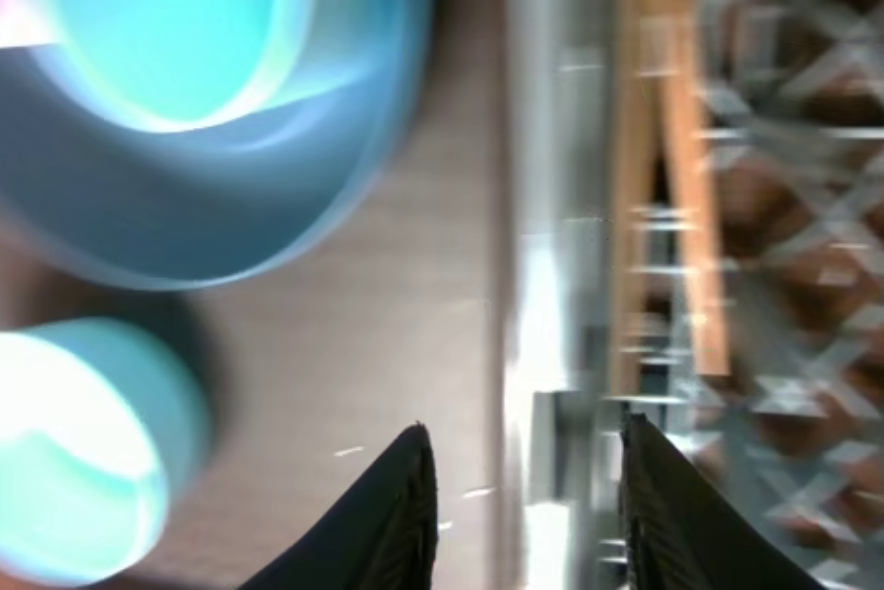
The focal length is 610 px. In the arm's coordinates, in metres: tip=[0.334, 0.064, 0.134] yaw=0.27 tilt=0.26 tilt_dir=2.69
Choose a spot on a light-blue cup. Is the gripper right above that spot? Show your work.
Light-blue cup: pixel (209, 66)
Spot straight below the gripper: (555, 357)
Offset right in the image ~ -0.094 m
Offset up in the image ~ 0.065 m
Image right, in the arm's axes = (cos(yaw), sin(yaw)) = (cos(0.27), sin(0.27)) = (0.964, 0.267)
Image up, in the arm's axes = (-sin(yaw), cos(yaw)) = (-0.267, 0.964)
Move = offset right * image right + offset up * image up = -0.094 * (0.964, 0.267) + 0.065 * (-0.267, 0.964) = (-0.108, 0.038) m
Goal = tip + move = (0.334, 0.064) + (-0.108, 0.038) = (0.226, 0.102) m
Length of the move = sqrt((-0.108)**2 + 0.038**2) = 0.114 m
Lined up (within 0.02 m)? 0.114 >= 0.02, so no
